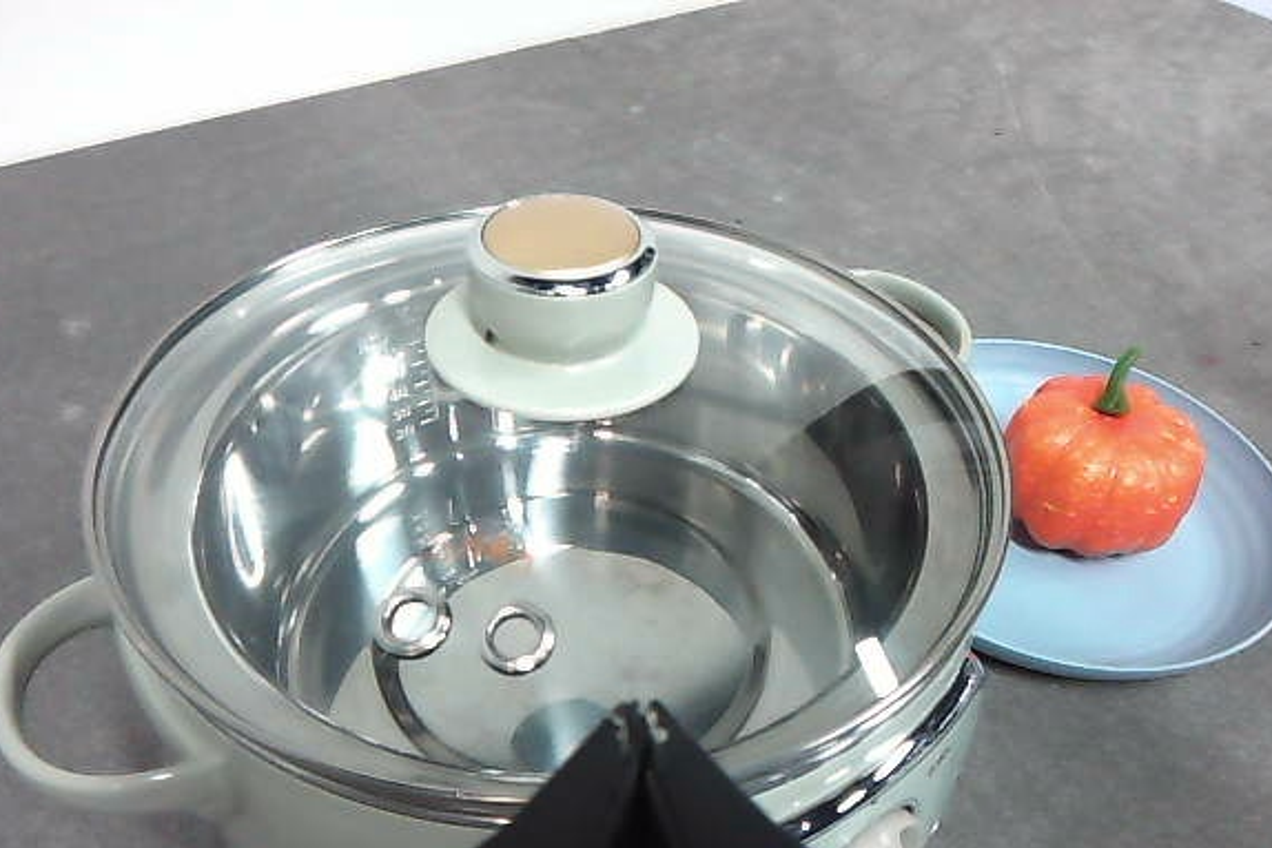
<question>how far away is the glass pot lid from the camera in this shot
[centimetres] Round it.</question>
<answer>Relative to the camera, the glass pot lid sits at a depth of 34cm.</answer>
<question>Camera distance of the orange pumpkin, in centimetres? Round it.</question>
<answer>Looking through the camera, the orange pumpkin is about 40cm away.</answer>
